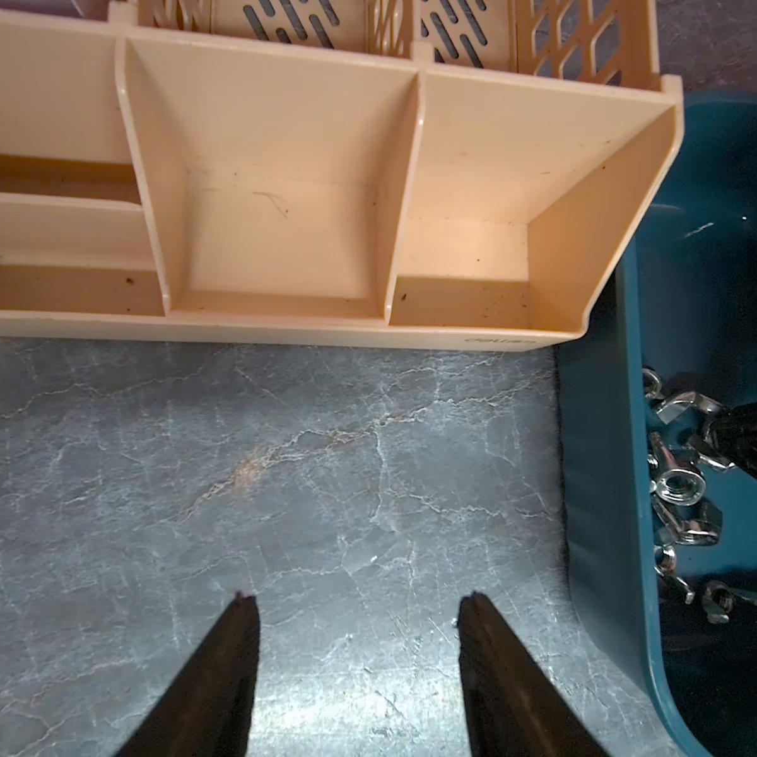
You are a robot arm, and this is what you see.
In 3D, how far are the fingertips from the beige slotted plastic file organiser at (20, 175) in inches? Leave out the unit.

8.1

